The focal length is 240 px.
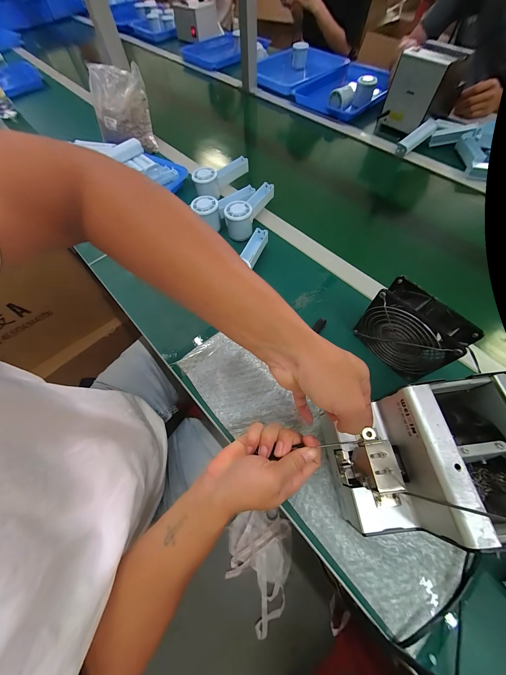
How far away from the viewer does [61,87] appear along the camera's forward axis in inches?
40.09

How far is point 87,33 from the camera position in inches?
59.58

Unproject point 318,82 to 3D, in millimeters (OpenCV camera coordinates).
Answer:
(240, -941, 901)

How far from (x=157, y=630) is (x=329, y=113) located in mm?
1158

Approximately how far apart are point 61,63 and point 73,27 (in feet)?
0.697

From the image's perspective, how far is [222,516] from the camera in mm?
243

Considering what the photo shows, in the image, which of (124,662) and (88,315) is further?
(88,315)

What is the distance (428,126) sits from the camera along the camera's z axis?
0.633 metres

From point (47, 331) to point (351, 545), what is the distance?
84.2 centimetres

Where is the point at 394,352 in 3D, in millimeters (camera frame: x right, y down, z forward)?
(207, 23, 355)

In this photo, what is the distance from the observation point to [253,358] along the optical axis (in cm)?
39.6

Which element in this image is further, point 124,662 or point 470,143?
point 470,143

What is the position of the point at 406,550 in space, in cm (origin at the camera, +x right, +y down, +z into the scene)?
(17.9, 24.9, 28.1)

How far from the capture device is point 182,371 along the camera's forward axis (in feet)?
1.298

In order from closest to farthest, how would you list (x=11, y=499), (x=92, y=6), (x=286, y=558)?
(x=11, y=499), (x=92, y=6), (x=286, y=558)

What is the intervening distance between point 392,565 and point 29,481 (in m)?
0.378

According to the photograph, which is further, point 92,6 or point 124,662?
point 92,6

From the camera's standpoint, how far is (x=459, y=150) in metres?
0.642

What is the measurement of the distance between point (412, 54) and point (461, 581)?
1032mm

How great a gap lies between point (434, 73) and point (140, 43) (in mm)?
1440

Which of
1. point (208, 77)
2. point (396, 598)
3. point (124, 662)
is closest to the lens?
point (124, 662)

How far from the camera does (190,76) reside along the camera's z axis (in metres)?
1.077

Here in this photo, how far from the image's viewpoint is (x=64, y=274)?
597 mm
